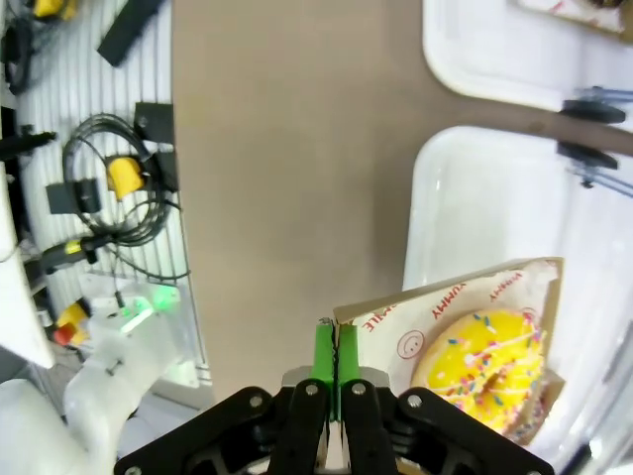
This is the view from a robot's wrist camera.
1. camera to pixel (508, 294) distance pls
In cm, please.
Its depth is about 16.7cm.
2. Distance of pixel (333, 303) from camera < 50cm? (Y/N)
Y
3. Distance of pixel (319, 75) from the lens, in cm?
Pixel (319, 75) sits about 30.3cm away.
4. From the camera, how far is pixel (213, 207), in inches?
Its depth is about 14.5in.
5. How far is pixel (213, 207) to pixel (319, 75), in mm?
They're about 173mm apart.
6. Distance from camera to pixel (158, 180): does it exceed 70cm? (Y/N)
N
